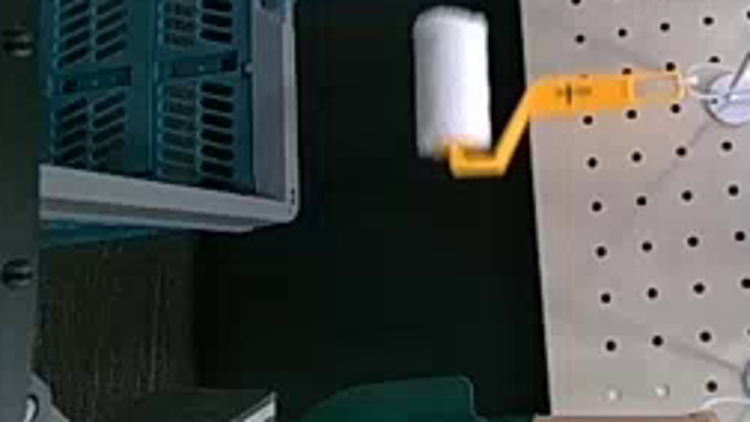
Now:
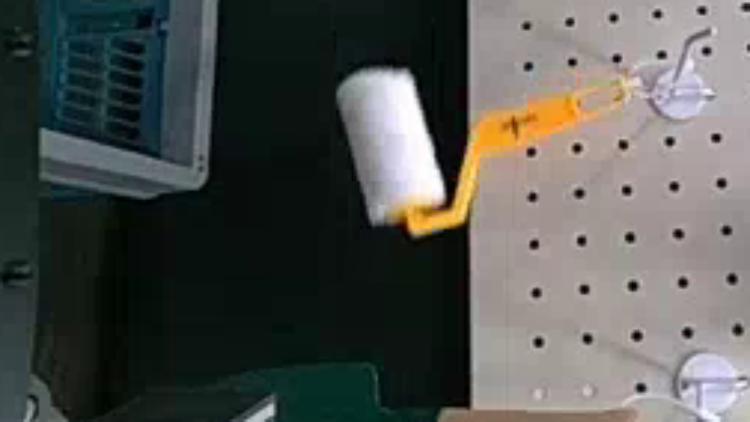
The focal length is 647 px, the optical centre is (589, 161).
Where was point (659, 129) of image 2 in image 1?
[715, 134]
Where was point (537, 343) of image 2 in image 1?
[609, 346]
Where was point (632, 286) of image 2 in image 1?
[698, 289]
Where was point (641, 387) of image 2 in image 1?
[712, 385]
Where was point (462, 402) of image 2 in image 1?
[544, 408]
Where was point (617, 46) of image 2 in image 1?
[670, 54]
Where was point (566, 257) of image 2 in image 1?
[633, 263]
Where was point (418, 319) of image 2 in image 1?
[493, 327]
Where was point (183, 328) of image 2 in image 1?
[272, 343]
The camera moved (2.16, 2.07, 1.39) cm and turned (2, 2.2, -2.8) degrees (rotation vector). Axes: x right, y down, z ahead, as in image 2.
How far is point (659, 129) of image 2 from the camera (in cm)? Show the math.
Match in image 1: (715, 134)
Lens distortion: small
With the camera's turn undone = (715, 134) rotated by (-2, -2.2, 2.8) degrees = (690, 162)
Shift in y = 162 - 129 = 33 px
Pixels from centre = 162 - 161 = 1 px
Depth = (focal length × move down - pixels from centre × move ahead) / shift = (647 × 2.07 - 1 × 1.39) / 33 = (1339.29 - 1.39) / 33 = 1337.9 / 33 = 40.5 cm
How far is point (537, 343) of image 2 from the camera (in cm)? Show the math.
Match in image 1: (609, 346)
Lens distortion: small
With the camera's turn undone = (609, 346) rotated by (-2, -2.2, 2.8) degrees = (575, 371)
Shift in x = 575 - 537 = 38 px
Pixels from centre = 575 - 589 = -14 px
Depth = (focal length × move right - pixels from centre × move ahead) / shift = (647 × 2.16 - (-14) × 1.39) / 38 = (1397.52 - (-19.46)) / 38 = 1416.98 / 38 = 37.3 cm
